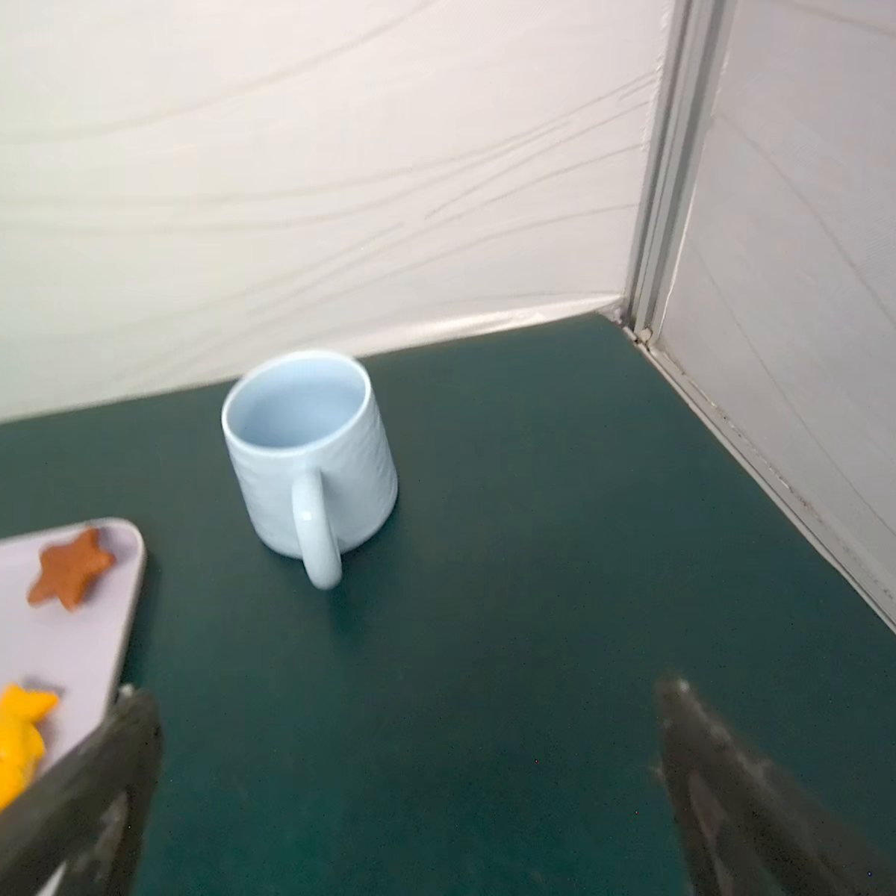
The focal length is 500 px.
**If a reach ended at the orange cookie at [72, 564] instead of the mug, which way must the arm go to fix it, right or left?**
right

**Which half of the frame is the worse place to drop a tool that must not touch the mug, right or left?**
left

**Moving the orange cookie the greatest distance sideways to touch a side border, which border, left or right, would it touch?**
right

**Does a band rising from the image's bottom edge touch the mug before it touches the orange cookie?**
no

